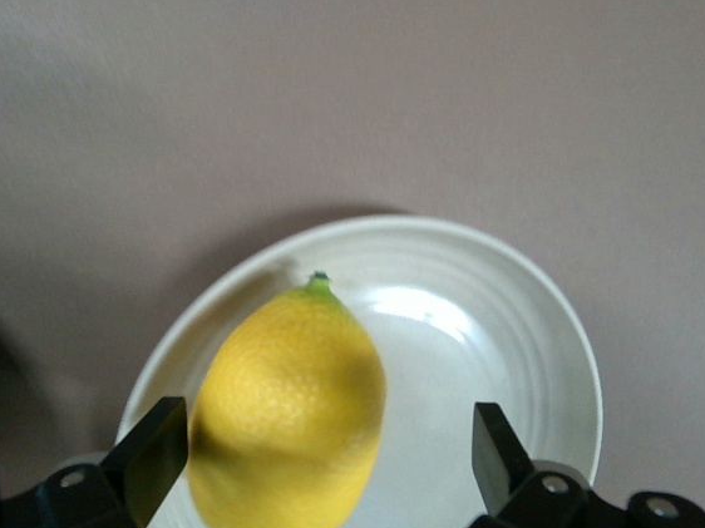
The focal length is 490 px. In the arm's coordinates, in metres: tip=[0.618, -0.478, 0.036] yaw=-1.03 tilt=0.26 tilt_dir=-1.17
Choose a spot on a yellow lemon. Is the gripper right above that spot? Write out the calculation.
Yellow lemon: pixel (289, 410)
Going straight down, the gripper lands at: (330, 424)
Error right in the image ≈ -0.017 m
Error up in the image ≈ 0.018 m
Image right, in the arm's axes = (cos(yaw), sin(yaw)) = (cos(-1.03), sin(-1.03)) = (0.515, -0.857)
Image up, in the arm's axes = (-sin(yaw), cos(yaw)) = (0.857, 0.515)
Move = error right * image right + error up * image up = -0.017 * (0.515, -0.857) + 0.018 * (0.857, 0.515) = (0.007, 0.024) m
Target = tip + move = (0.618, -0.478) + (0.007, 0.024) = (0.625, -0.454) m
Distance to move = sqrt(0.007^2 + 0.024^2) = 0.025 m
Lined up (within 0.02 m)? 0.025 >= 0.02, so no
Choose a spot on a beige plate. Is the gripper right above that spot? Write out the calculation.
Beige plate: pixel (483, 325)
Going straight down, the gripper lands at: (330, 424)
Error right in the image ≈ 0.069 m
Error up in the image ≈ 0.022 m
Image right, in the arm's axes = (cos(yaw), sin(yaw)) = (cos(-1.03), sin(-1.03)) = (0.515, -0.857)
Image up, in the arm's axes = (-sin(yaw), cos(yaw)) = (0.857, 0.515)
Move = error right * image right + error up * image up = 0.069 * (0.515, -0.857) + 0.022 * (0.857, 0.515) = (0.054, -0.048) m
Target = tip + move = (0.618, -0.478) + (0.054, -0.048) = (0.672, -0.526) m
Distance to move = sqrt(0.054^2 + (-0.048)^2) = 0.072 m
Lined up (within 0.02 m)? 0.072 >= 0.02, so no
